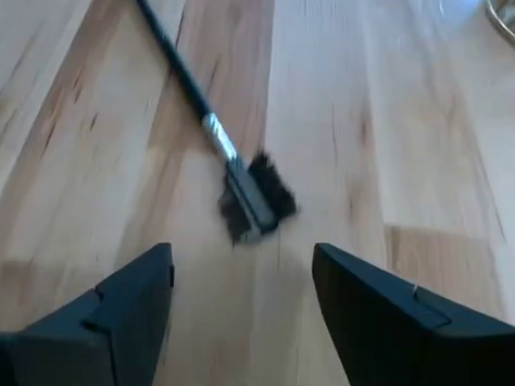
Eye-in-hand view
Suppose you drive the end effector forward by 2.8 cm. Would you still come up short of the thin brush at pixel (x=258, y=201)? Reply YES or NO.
NO
